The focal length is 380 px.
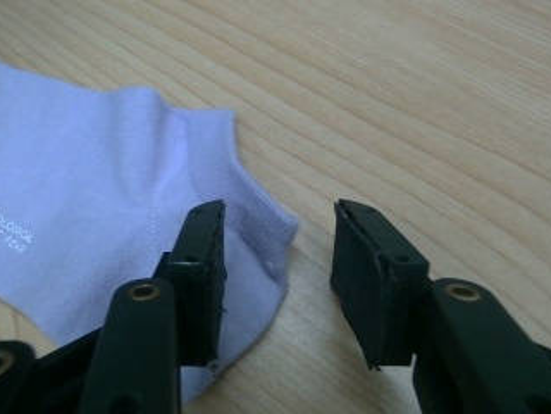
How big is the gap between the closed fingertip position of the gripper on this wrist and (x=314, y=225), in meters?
0.013

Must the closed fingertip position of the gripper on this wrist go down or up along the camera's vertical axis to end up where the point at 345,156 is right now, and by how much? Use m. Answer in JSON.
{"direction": "up", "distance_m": 0.024}

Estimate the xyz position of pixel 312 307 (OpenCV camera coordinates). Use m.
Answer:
(0.010, 0.029, 0.108)

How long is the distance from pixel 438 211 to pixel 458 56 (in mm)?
71

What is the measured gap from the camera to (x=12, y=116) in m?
0.136

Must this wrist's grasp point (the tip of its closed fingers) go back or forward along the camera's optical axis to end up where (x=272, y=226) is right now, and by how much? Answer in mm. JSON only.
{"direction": "back", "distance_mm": 23}

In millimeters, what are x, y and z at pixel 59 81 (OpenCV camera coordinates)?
(-88, -51, 145)

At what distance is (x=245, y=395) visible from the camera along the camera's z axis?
0.321 ft

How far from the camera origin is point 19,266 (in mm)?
109

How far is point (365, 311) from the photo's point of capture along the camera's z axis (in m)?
0.079

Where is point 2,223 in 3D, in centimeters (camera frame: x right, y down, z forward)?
(-9.0, 0.5, 11.7)

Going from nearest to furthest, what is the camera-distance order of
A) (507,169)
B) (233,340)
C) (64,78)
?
(233,340)
(507,169)
(64,78)

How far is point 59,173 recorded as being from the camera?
0.412 ft

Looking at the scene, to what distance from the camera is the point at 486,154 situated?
132mm

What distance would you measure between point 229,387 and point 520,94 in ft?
0.468

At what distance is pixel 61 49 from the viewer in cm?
15.9

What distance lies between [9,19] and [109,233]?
13.6 centimetres

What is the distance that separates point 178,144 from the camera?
125mm

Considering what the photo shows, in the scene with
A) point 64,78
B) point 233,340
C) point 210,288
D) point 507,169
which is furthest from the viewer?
point 64,78

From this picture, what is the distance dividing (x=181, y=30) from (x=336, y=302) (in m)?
0.132

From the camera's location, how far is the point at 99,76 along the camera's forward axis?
0.151 meters

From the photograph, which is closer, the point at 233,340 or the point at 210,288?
the point at 210,288

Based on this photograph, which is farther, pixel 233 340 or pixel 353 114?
pixel 353 114

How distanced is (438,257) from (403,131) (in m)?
0.047

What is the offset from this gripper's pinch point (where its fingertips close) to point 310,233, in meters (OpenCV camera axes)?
(0.010, 0.002, 0.006)

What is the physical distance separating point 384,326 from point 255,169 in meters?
0.072

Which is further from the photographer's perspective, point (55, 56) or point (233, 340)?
point (55, 56)
